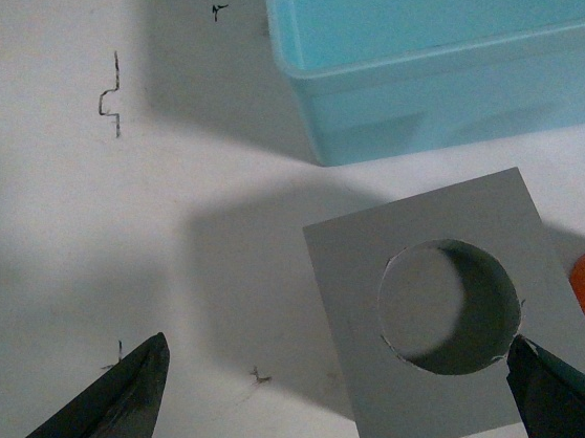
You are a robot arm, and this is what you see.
Q1. Is the pixel column number of the blue box @ column 394, row 74 higher than that of the image's centre column?
A1. Yes

Q2. Which direction, right or left, would you tug the blue box @ column 394, row 74 to get it nearer the middle of the image?
A2. Left

